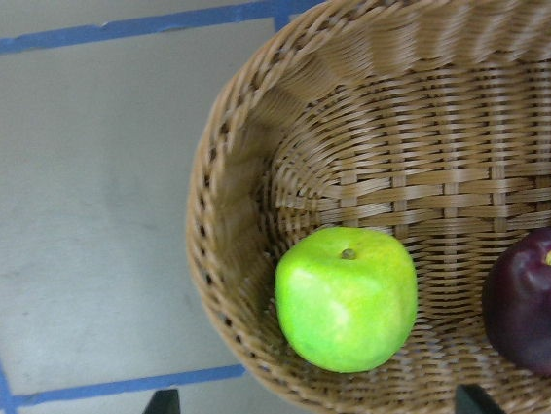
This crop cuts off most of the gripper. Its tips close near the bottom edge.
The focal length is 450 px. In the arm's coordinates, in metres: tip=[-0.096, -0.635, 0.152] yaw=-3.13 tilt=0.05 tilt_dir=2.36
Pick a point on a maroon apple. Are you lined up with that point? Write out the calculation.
Maroon apple: pixel (543, 312)
Going straight down, the gripper lands at: (298, 318)
Offset right in the image ≈ 0.136 m
Offset up in the image ≈ -0.002 m
Image right, in the arm's axes = (cos(yaw), sin(yaw)) = (cos(-3.13), sin(-3.13)) = (-1.000, -0.012)
Image up, in the arm's axes = (-sin(yaw), cos(yaw)) = (0.012, -1.000)
Move = offset right × image right + offset up × image up = 0.136 × (-1.000, -0.012) + (-0.002) × (0.012, -1.000) = (-0.136, 0.000) m
New position = tip + move = (-0.096, -0.635) + (-0.136, 0.000) = (-0.232, -0.635) m
Distance to move = √((-0.136)² + 0.000²) = 0.136 m
Lined up (within 0.02 m)? 0.136 ≥ 0.02, so no
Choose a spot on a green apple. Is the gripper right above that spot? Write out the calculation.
Green apple: pixel (346, 297)
Going straight down, the gripper lands at: (298, 318)
Offset right in the image ≈ 0.025 m
Offset up in the image ≈ 0.013 m
Image right, in the arm's axes = (cos(yaw), sin(yaw)) = (cos(-3.13), sin(-3.13)) = (-1.000, -0.012)
Image up, in the arm's axes = (-sin(yaw), cos(yaw)) = (0.012, -1.000)
Move = offset right × image right + offset up × image up = 0.025 × (-1.000, -0.012) + 0.013 × (0.012, -1.000) = (-0.025, -0.013) m
New position = tip + move = (-0.096, -0.635) + (-0.025, -0.013) = (-0.121, -0.648) m
Distance to move = √((-0.025)² + (-0.013)²) = 0.028 m
Lined up (within 0.02 m)? 0.028 ≥ 0.02, so no
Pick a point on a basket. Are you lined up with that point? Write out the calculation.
Basket: pixel (435, 147)
Going straight down, the gripper lands at: (298, 318)
Offset right in the image ≈ 0.092 m
Offset up in the image ≈ 0.090 m
Image right, in the arm's axes = (cos(yaw), sin(yaw)) = (cos(-3.13), sin(-3.13)) = (-1.000, -0.012)
Image up, in the arm's axes = (-sin(yaw), cos(yaw)) = (0.012, -1.000)
Move = offset right × image right + offset up × image up = 0.092 × (-1.000, -0.012) + 0.090 × (0.012, -1.000) = (-0.091, -0.091) m
New position = tip + move = (-0.096, -0.635) + (-0.091, -0.091) = (-0.187, -0.726) m
Distance to move = √((-0.091)² + (-0.091)²) = 0.129 m
Lined up (within 0.02 m)? 0.129 ≥ 0.02, so no
